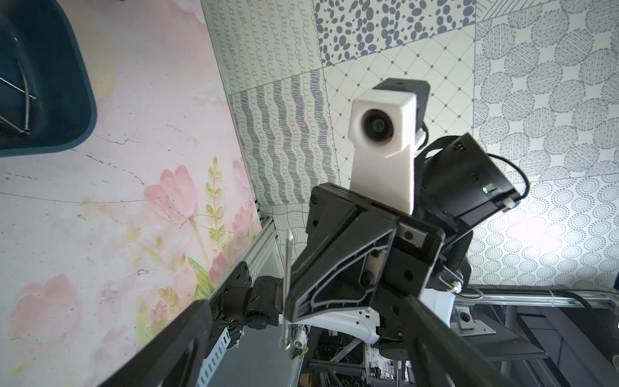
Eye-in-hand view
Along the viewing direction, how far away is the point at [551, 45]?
I'd estimate 44.6 centimeters.

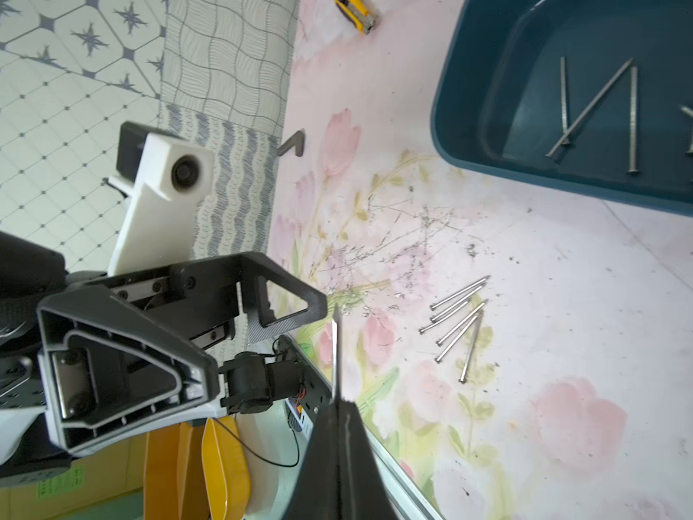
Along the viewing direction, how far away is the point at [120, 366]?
I'd estimate 13.3 centimeters.

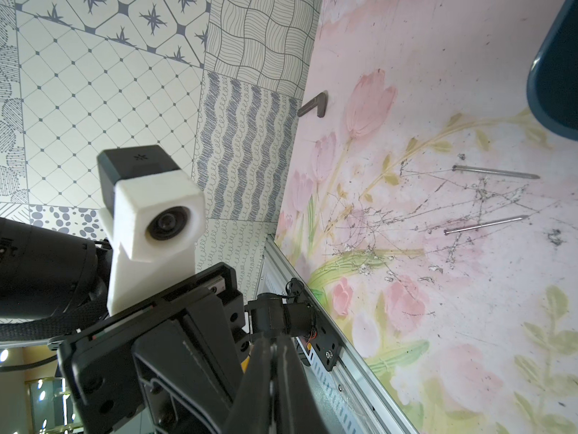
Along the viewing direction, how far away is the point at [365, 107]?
I'd estimate 44.1 centimeters.

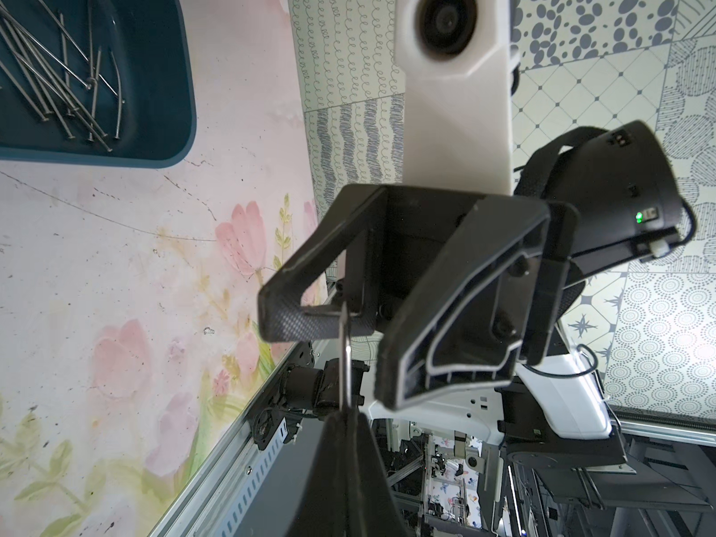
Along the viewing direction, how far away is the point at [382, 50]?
I'd estimate 58.6 centimeters.

